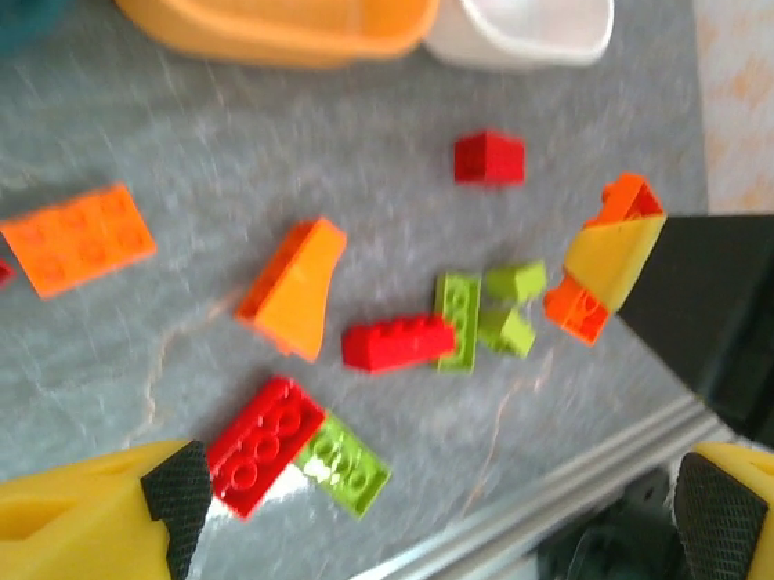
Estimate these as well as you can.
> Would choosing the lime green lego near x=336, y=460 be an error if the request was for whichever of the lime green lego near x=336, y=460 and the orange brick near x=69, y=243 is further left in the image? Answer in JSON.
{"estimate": "yes"}
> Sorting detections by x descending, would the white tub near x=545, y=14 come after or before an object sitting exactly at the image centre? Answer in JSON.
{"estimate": "before"}
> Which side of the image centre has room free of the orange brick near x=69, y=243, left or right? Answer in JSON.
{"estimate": "right"}
